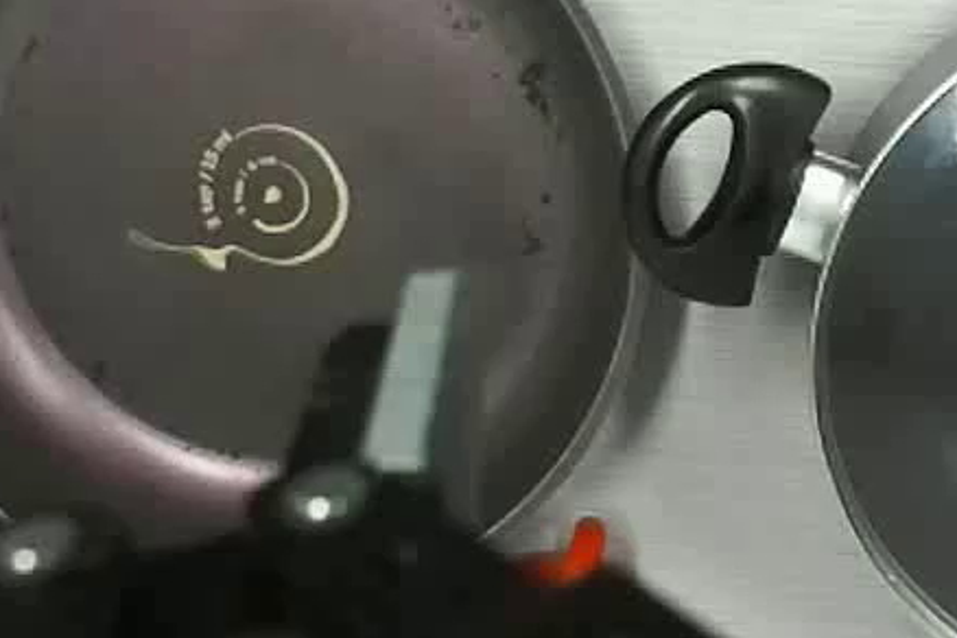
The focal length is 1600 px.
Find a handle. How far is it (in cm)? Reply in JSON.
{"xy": [770, 99], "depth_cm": 53.2}
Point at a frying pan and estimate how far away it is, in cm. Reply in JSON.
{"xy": [226, 88], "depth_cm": 63.0}
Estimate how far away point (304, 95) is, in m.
0.628
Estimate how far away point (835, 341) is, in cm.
55.6
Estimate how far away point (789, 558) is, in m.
0.649
